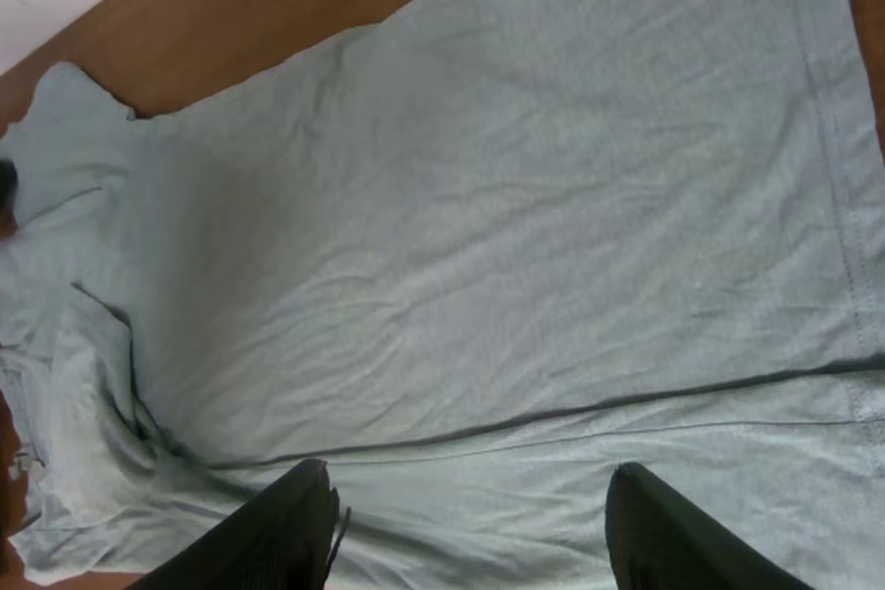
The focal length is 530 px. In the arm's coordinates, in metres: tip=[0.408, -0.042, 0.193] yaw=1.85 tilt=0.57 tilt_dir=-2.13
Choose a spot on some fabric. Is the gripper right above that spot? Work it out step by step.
Fabric: at (490, 263)
Spot straight below the gripper: (621, 356)
Error right in the picture: about -0.074 m
Error up in the picture: about 0.050 m
Picture right, in the arm's axes = (cos(yaw), sin(yaw)) = (cos(1.85), sin(1.85)) = (-0.276, 0.961)
Picture up, in the arm's axes = (-sin(yaw), cos(yaw)) = (-0.961, -0.276)
Move = error right * picture right + error up * picture up = -0.074 * (-0.276, 0.961) + 0.050 * (-0.961, -0.276) = (-0.028, -0.085) m
New position = tip + move = (0.408, -0.042) + (-0.028, -0.085) = (0.380, -0.127) m
Length of the move = sqrt((-0.028)^2 + (-0.085)^2) = 0.089 m
Lined up (within 0.02 m)? 0.089 >= 0.02, so no
